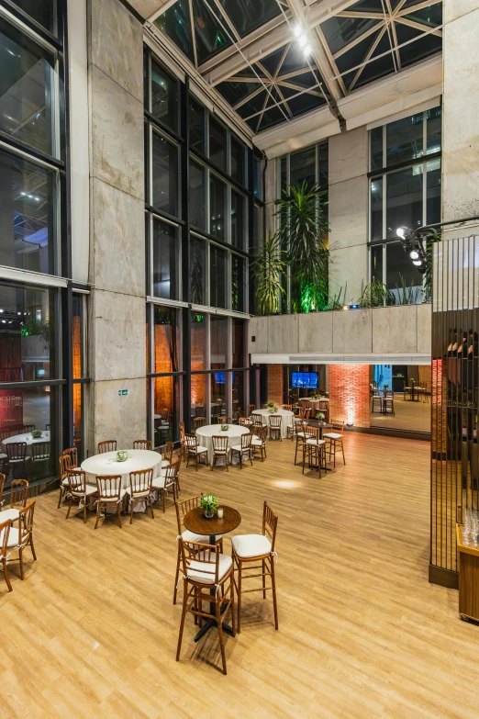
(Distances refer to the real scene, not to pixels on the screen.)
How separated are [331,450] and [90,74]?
32.2 feet

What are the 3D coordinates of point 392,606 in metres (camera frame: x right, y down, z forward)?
(1.51, 2.44, 3.42)

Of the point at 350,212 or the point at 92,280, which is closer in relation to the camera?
the point at 92,280

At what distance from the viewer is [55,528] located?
5.04 meters

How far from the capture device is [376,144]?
11070 mm

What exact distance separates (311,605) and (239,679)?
1.06m

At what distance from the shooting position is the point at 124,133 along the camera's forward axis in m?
7.26

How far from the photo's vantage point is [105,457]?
20.0 ft

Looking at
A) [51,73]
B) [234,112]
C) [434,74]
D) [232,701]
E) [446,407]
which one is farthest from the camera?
[234,112]

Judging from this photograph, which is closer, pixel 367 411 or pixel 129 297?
pixel 129 297

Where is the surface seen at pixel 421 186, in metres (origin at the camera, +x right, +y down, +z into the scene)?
(5.46, -5.17, 10.36)

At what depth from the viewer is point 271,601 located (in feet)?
11.7

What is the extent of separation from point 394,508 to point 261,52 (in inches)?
426

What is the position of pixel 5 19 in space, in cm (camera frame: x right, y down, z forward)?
(-400, -579, 590)

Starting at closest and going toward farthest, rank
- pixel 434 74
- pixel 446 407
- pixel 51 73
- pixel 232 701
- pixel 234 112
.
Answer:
pixel 232 701 → pixel 446 407 → pixel 51 73 → pixel 434 74 → pixel 234 112

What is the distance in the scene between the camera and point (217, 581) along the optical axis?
9.25 ft

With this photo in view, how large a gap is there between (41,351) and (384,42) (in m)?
11.3

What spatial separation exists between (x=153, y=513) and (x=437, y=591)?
393 centimetres

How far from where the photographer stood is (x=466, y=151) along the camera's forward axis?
4.03 m

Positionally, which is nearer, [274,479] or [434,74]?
[274,479]

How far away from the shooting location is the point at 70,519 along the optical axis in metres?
5.34

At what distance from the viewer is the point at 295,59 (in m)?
9.43

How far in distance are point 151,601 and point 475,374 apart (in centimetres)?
414
